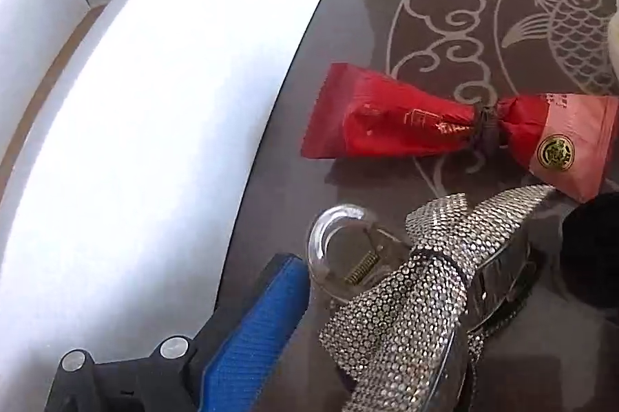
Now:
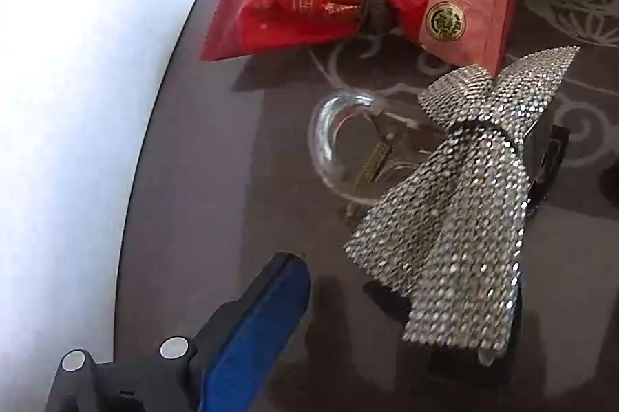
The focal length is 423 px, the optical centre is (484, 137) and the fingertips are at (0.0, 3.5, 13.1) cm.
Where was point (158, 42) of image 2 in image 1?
[250, 118]
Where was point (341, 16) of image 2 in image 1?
[452, 135]
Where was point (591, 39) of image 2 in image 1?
out of view
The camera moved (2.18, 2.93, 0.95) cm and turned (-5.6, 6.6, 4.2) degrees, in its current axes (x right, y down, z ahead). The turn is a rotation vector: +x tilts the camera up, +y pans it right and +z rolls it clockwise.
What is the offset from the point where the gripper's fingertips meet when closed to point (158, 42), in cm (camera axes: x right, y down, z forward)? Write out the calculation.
In image 1: (250, 118)
Lens distortion: too large to triangulate
Depth ≈ 14.5 cm
Right of the camera ≈ -14.6 cm
Down from the camera ≈ -4.3 cm
Offset = (right, down, depth) − fingertips = (-14.6, -4.3, 14.5) − (0.0, 3.5, 13.1) = (-14.6, -7.8, 1.4) cm
Between the fingers? no
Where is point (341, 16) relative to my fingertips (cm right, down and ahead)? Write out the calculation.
In image 1: (452, 135)
Lens distortion: too large to triangulate
Depth ≈ 14.2 cm
Right of the camera ≈ -5.1 cm
Down from the camera ≈ -4.3 cm
Offset = (right, down, depth) − fingertips = (-5.1, -4.3, 14.2) − (0.0, 3.5, 13.1) = (-5.1, -7.8, 1.1) cm
Between the fingers? no
